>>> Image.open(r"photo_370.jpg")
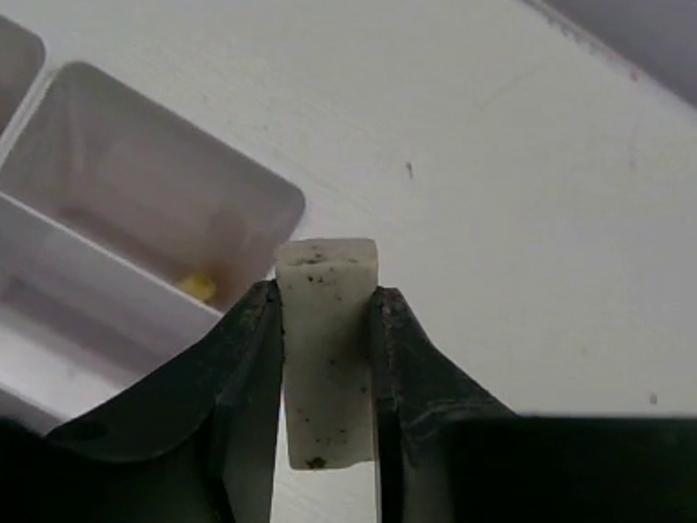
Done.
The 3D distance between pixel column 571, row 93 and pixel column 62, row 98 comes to 14.1 inches.
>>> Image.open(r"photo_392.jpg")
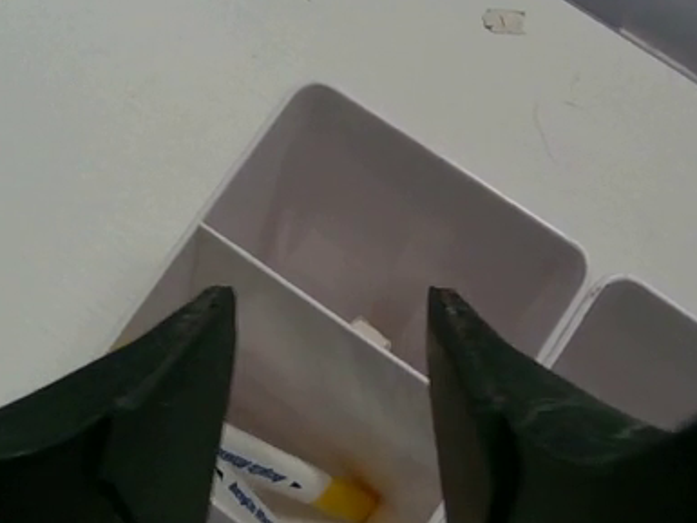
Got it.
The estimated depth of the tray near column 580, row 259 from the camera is 7.3 inches.
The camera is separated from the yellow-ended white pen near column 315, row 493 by 9.9 inches.
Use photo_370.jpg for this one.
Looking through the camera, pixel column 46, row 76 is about 8.9 inches away.
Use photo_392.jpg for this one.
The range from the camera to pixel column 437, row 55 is 15.8 inches.
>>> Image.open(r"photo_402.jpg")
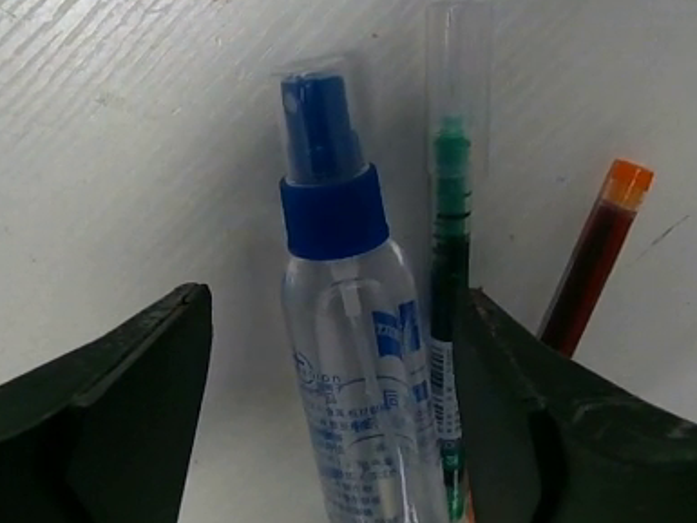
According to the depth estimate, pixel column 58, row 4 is 6.0 inches from the camera.
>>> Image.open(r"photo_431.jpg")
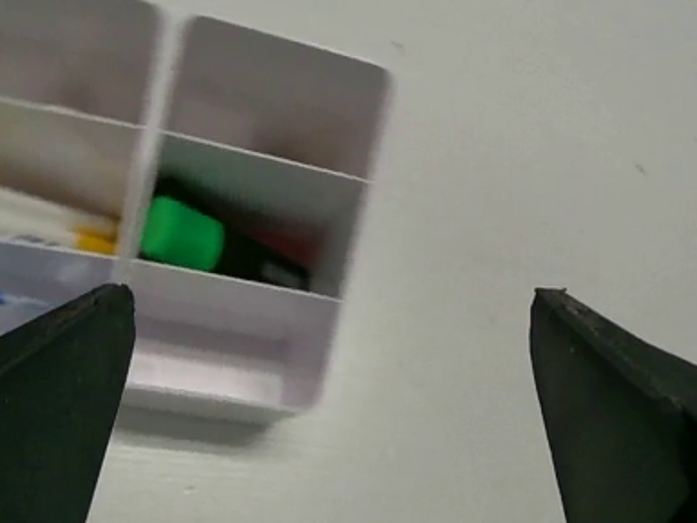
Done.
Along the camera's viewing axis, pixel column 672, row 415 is 3.2 inches out.
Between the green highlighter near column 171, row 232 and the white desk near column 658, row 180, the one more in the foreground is the green highlighter.
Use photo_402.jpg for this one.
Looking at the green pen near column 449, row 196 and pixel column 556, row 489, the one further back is the green pen near column 449, row 196.
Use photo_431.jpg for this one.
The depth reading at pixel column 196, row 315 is 14.3 inches.
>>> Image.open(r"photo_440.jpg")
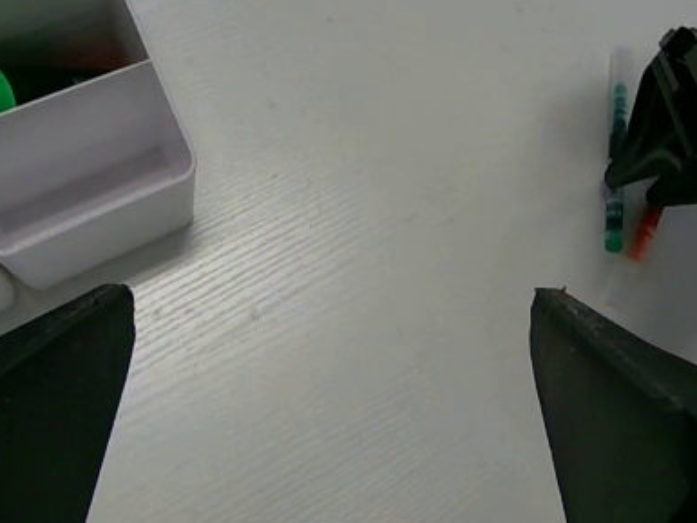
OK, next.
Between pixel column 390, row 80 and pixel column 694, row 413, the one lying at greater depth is pixel column 390, row 80.
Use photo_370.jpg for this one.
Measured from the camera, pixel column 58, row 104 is 9.4 inches away.
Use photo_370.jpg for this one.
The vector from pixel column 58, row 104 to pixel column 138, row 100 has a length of 1.2 inches.
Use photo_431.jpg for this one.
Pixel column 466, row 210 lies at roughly 18.4 inches from the camera.
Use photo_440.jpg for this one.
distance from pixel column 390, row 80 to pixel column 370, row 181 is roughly 2.7 inches
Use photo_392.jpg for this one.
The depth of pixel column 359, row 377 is 7.9 inches.
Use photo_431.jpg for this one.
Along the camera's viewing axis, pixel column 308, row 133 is 13.9 inches out.
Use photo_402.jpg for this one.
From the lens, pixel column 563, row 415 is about 3.2 inches away.
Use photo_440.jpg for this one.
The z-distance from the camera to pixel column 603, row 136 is 17.5 inches.
